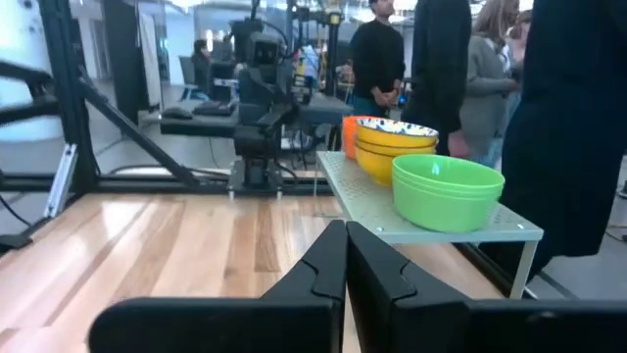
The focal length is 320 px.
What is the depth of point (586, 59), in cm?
79.6
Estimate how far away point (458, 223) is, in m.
0.325
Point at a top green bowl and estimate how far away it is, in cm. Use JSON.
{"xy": [447, 173], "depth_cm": 40.2}
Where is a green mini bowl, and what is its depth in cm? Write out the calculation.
Position in the image: (438, 212)
Edges: (394, 200), (489, 219)
Apparent size = √((489 − 394)² + (219 − 200)²) = 97 px
True size ≈ 10.1 cm
Distance from the camera = focal length × true size / apparent size = 320 × 10.1 / 97 = 33.3 cm
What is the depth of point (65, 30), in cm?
56.9
